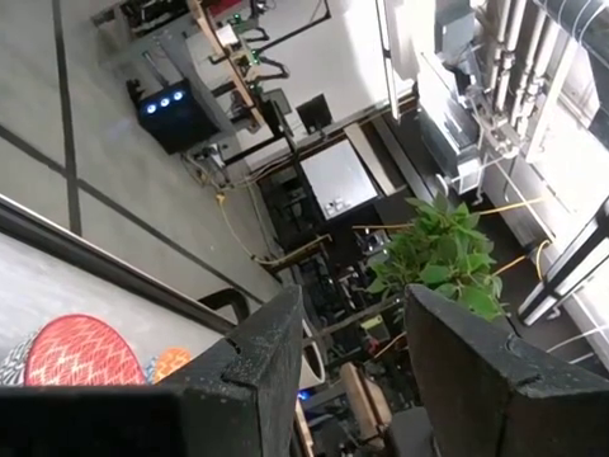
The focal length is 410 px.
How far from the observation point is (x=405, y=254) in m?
0.63

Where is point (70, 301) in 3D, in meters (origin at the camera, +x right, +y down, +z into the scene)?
(-0.228, 0.071, 0.403)

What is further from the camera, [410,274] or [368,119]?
[368,119]

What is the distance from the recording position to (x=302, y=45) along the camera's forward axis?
3.84 meters

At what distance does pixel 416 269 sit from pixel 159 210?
2.20 meters

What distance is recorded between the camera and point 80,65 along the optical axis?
242.1cm

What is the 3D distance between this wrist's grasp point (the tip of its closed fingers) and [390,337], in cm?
360.5

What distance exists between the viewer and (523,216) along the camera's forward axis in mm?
4126

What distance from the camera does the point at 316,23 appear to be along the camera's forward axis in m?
3.73

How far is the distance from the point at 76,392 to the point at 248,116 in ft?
11.87

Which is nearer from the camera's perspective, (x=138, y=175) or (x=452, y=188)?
(x=138, y=175)

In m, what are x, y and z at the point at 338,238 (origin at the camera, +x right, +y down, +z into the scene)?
(0.328, 0.092, 3.980)

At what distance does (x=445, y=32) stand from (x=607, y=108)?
162.9cm

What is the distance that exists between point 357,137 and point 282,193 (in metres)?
1.10

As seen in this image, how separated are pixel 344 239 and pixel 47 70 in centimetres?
266.8

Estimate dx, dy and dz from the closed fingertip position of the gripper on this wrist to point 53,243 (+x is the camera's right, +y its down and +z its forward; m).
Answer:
(-0.253, -0.006, 0.289)

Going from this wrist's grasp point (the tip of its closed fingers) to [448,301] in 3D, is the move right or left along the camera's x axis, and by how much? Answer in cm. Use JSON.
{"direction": "right", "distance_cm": 2.0}

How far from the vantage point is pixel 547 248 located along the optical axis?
3.92m

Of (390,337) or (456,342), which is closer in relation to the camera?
(456,342)

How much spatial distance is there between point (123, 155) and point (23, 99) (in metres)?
0.68

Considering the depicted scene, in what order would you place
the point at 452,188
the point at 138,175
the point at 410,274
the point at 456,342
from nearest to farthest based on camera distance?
the point at 456,342
the point at 410,274
the point at 138,175
the point at 452,188

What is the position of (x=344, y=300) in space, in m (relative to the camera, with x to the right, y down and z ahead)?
(0.361, 0.644, 3.683)

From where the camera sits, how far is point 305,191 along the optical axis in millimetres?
4535

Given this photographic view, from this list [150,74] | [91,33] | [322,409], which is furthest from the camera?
[150,74]

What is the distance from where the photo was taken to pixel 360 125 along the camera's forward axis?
4.81m

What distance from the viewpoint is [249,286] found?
353.9 cm

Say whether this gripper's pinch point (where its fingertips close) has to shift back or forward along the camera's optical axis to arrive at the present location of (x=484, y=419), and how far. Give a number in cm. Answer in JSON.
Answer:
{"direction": "back", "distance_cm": 4.4}
